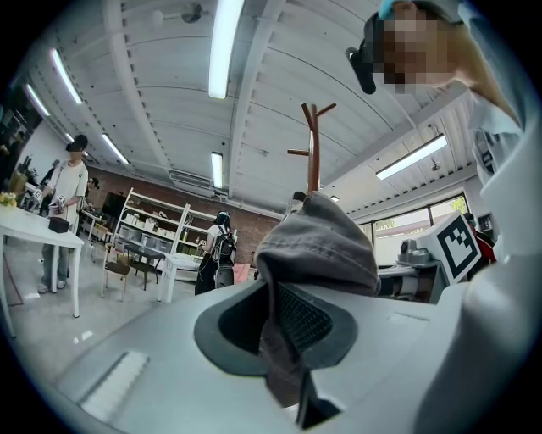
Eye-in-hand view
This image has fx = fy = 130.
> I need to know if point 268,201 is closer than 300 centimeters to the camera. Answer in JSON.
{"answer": false}
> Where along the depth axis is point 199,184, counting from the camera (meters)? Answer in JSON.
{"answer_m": 3.337}
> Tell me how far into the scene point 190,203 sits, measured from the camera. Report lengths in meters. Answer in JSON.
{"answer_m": 3.619}
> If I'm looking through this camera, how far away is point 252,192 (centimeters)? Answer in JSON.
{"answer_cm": 377.1}
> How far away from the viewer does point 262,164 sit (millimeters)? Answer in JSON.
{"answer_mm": 2536}
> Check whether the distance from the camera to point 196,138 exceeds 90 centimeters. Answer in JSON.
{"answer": true}
